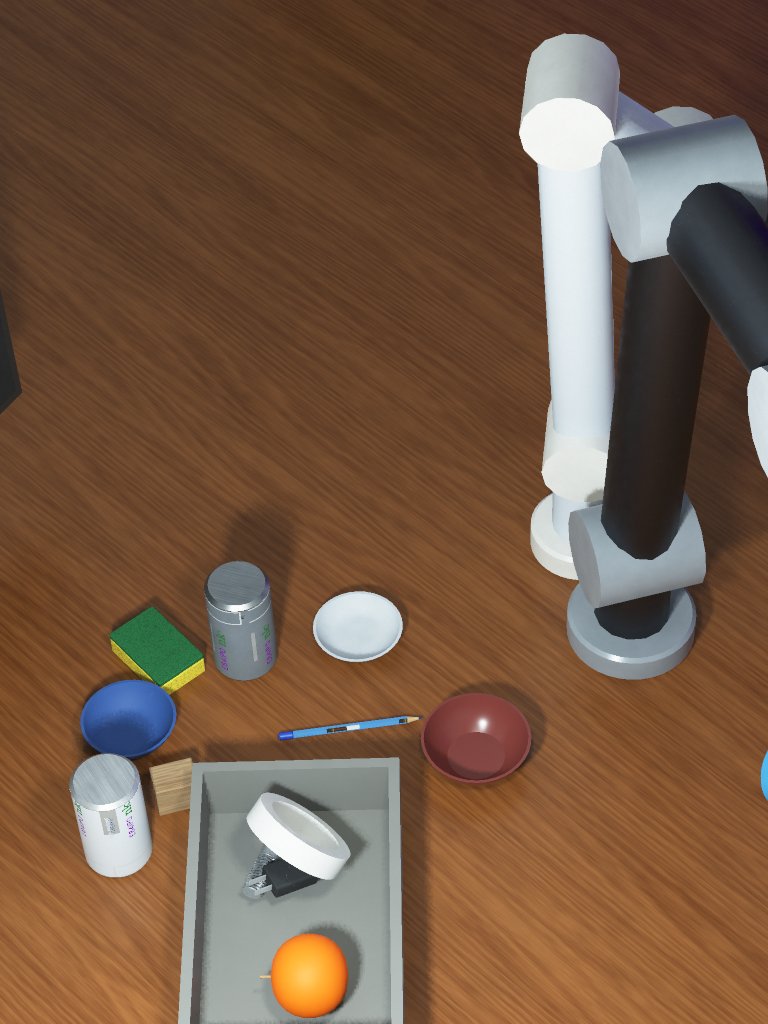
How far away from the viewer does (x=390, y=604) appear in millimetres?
2486

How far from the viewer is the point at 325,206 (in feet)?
9.62

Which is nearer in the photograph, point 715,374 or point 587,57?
point 587,57

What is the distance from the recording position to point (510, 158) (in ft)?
9.78

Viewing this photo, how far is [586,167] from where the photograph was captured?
2105mm

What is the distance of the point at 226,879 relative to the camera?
7.505 feet

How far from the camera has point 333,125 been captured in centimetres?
303.5

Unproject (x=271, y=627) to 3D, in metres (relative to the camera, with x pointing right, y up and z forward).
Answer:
(-0.115, -0.118, 2.415)

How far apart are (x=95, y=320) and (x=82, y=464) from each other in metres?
0.23

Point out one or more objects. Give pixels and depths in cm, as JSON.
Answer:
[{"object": "sponge", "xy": [157, 651], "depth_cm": 244.3}]

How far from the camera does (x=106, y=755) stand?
2.24m

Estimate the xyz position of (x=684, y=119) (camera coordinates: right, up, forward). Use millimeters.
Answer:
(291, 380, 2293)

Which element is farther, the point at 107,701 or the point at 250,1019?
the point at 107,701

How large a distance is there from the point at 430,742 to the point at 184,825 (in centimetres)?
25.7

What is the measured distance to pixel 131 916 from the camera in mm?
2267

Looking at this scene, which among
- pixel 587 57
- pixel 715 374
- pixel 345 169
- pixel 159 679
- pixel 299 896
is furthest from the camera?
pixel 345 169

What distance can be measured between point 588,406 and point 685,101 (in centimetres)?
82.9

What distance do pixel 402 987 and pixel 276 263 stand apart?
105.1 cm
